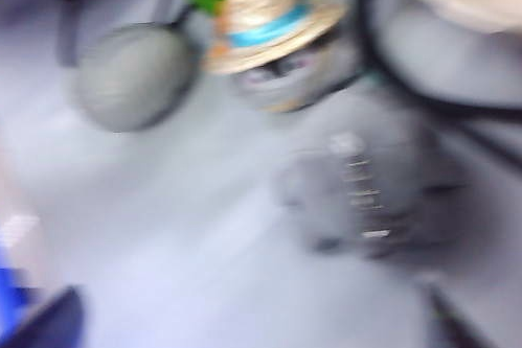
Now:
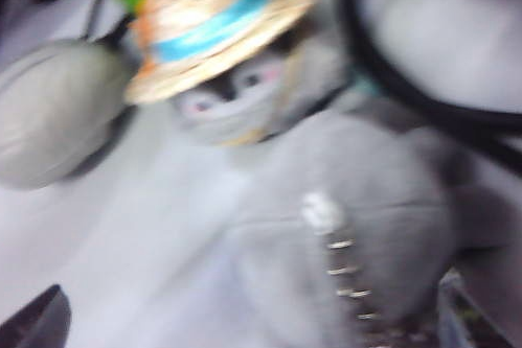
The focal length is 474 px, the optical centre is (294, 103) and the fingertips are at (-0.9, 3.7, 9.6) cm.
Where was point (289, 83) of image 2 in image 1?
[320, 69]
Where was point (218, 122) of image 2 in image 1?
[267, 92]
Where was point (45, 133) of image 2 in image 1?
[142, 90]
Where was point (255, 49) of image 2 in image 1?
[303, 44]
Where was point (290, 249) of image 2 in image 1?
[327, 166]
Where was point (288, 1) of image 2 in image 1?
[324, 13]
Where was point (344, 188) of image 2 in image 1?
[364, 131]
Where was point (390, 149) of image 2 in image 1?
[393, 114]
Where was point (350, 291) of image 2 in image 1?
[366, 191]
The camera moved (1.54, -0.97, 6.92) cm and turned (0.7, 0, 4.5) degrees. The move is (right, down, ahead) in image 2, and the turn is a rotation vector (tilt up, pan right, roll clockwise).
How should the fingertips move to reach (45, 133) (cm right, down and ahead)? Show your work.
Same point in image 1: (142, 90)
Lens distortion: small
Without the rotation = (142, 90) rotated by (-0.7, 0, -4.5) degrees = (142, 108)
Disparity in x = 142 - 45 = 97 px
Pixels from centre = 142 - 294 = -152 px
Depth = (focal length * move right - pixels from centre * move ahead) / disparity = (474 * 1.54 - (-152) * 6.92) / 97 = (729.96 - (-1051.84)) / 97 = 1781.8 / 97 = 18.4 cm
Right of the camera = (x - centre x) * depth / focal length = (45 - 294) * 18.4 / 474 = -9.7 cm
Down from the camera = (y - centre y) * depth / focal length = (133 - 103) * 18.4 / 474 = 1.2 cm
From the fingertips = (right, down, depth) - fingertips = (-9.7, 1.2, 18.4) - (-0.9, 3.7, 9.6) = (-8.8, -2.5, 8.8) cm
Between the fingers? no
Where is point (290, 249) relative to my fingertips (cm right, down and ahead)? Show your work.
Same point in image 1: (327, 166)
Lens distortion: small
Without the rotation = (327, 166) rotated by (-0.7, 0, -4.5) degrees = (332, 169)
Disparity in y = 169 - 249 = -80 px
Pixels from centre = 169 - 103 = 66 px
Depth = (focal length * move down - pixels from centre * move ahead) / disparity = (474 * (-0.97) - 66 * 6.92) / (-80) = (-459.78 - 456.72) / (-80) = -916.5 / (-80) = 11.5 cm
Right of the camera = (x - centre x) * depth / focal length = (290 - 294) * 11.5 / 474 = -0.1 cm
Down from the camera = (y - centre y) * depth / focal length = (249 - 103) * 11.5 / 474 = 3.5 cm
From the fingertips = (right, down, depth) - fingertips = (-0.1, 3.5, 11.5) - (-0.9, 3.7, 9.6) = (0.8, -0.2, 1.9) cm
Between the fingers? no
